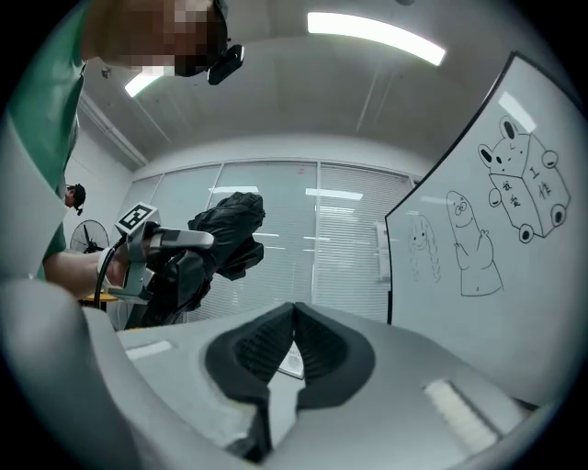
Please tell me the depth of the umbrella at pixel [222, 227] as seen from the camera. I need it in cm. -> 21.4
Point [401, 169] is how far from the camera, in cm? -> 140.7
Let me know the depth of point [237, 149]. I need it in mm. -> 1609
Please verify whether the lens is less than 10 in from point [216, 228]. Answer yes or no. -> yes
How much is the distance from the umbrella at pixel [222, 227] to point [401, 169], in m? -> 2.079
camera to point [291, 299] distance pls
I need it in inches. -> 39.9
